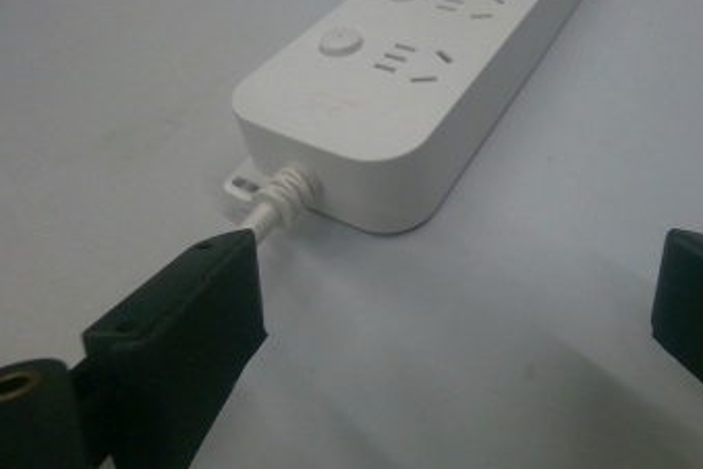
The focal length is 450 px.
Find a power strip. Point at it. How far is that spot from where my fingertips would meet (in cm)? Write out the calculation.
Where the fingertips would meet: pixel (441, 246), depth ≈ 11.2 cm
Power strip: pixel (372, 108), depth ≈ 13.0 cm
Forward = object depth - fingertip depth = 13.0 - 11.2 = 1.8 cm
Right of the fingertips ≈ -1.8 cm
Down from the fingertips ≈ -3.8 cm
Distance = sqrt(forward^2 + right^2 + down^2) = sqrt(1.8^2 + (-1.8)^2 + (-3.8)^2) = 4.6 cm
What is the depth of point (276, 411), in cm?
11.1
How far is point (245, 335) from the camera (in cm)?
8.0
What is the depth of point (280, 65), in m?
0.147
